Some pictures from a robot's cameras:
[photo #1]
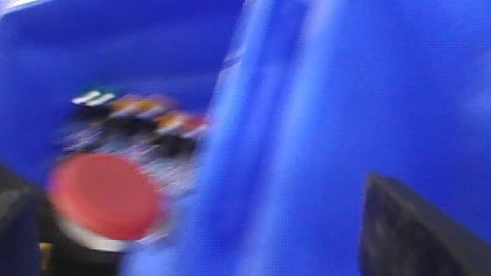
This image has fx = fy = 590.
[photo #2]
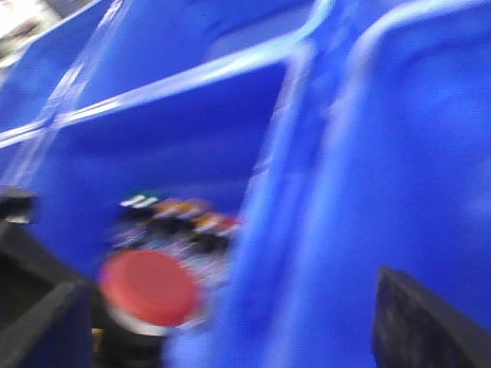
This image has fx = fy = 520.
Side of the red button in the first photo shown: left.
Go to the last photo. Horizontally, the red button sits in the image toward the left.
